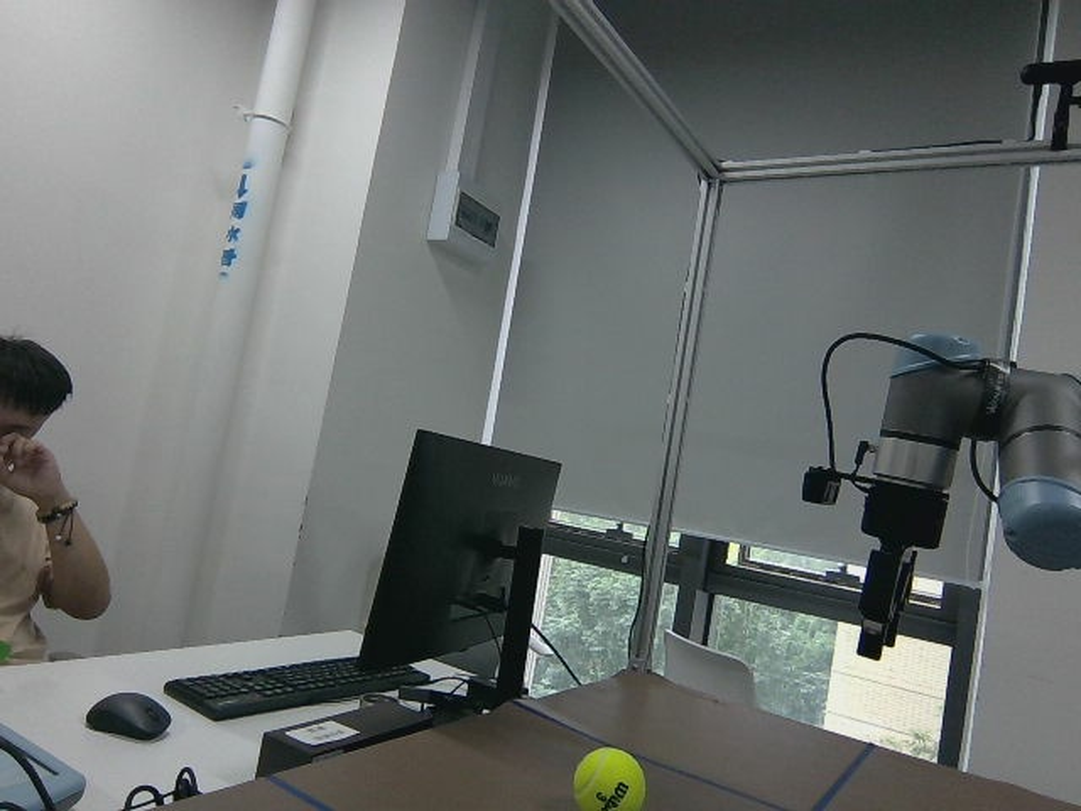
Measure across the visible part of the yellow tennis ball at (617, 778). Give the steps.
Physical size ~ 6.5 cm
Endpoints: (575, 778), (644, 778)
Size in pixels = 644 - 575 = 69 px
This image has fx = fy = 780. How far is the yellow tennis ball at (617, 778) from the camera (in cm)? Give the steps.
Depth = focal length * physical size / size in pixels = 780 * 6.5 / 69 = 73.5 cm
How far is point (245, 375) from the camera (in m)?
2.46
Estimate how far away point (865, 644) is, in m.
0.75
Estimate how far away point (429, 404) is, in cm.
269.5
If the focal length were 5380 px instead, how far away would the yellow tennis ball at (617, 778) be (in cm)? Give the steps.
Depth = focal length * physical size / size in pixels = 5380 * 6.5 / 69 = 506.8 cm
